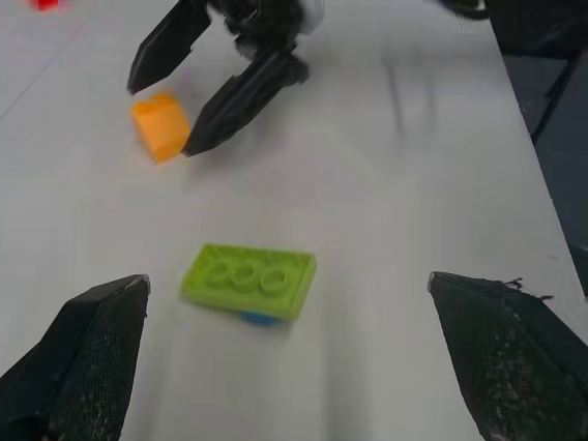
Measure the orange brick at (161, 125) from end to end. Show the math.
Actual size ≈ 4.0 cm
Endpoints: (148, 99), (176, 154)
Apparent size = √((176 - 148)² + (154 - 99)²) = 62 px
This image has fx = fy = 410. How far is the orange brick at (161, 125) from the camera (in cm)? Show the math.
Distance from the camera = focal length × actual size / apparent size = 410 × 4.0 / 62 = 26.5 cm
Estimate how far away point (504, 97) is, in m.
0.296
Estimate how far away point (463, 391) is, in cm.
8.7
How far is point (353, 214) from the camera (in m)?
0.235
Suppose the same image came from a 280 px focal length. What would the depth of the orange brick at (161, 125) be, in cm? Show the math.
Distance from the camera = focal length × actual size / apparent size = 280 × 4.0 / 62 = 18.1 cm
